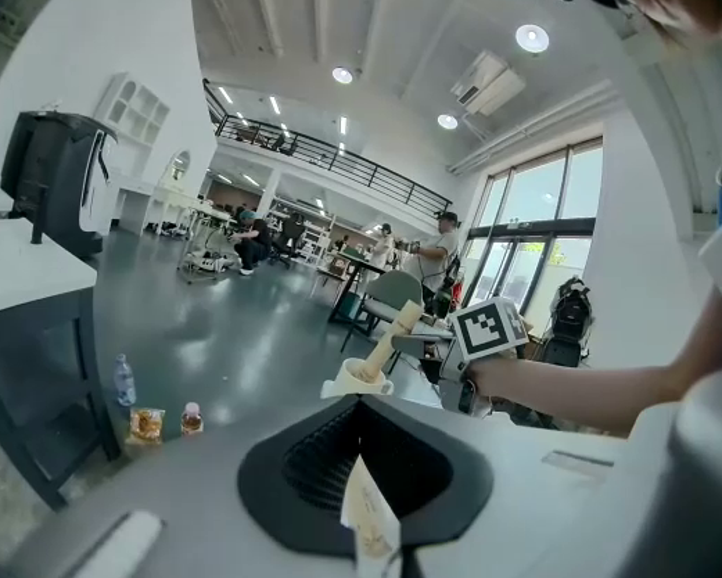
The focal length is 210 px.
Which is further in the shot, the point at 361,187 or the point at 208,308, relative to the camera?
the point at 361,187

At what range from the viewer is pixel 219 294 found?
1.731 meters

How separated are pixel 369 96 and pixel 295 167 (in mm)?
3229

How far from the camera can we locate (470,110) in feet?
12.168

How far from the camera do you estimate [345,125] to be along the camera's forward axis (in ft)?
20.071

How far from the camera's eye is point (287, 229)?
3989 mm

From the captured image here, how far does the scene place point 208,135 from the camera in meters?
3.061

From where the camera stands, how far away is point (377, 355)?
14.16 inches

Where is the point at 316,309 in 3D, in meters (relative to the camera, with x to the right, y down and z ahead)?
(-0.540, 0.253, 2.501)

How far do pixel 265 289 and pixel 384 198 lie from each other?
184.75 inches

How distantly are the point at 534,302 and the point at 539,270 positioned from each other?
558 millimetres

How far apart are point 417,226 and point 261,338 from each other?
19.078 ft

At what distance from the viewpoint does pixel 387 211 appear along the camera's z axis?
5981 mm

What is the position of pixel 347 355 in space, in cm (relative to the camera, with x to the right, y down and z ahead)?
(-11.3, 54.6, 166.3)

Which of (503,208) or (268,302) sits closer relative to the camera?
(268,302)

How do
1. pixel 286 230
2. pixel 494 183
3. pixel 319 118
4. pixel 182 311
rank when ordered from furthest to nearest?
pixel 319 118, pixel 494 183, pixel 286 230, pixel 182 311

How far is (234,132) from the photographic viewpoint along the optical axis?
5006 millimetres
